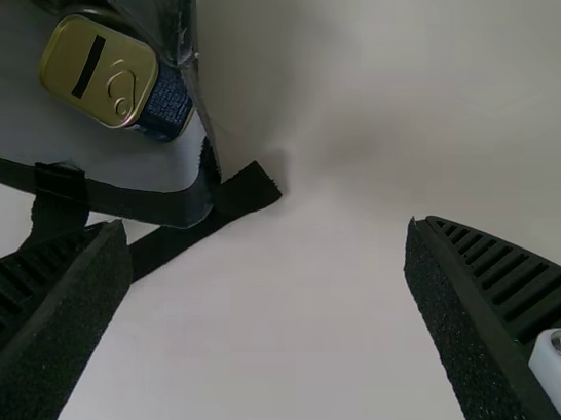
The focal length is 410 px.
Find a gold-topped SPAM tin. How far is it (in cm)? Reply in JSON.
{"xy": [101, 70], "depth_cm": 25.8}
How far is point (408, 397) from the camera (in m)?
0.188
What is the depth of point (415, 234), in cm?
10.9
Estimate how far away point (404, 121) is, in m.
0.224
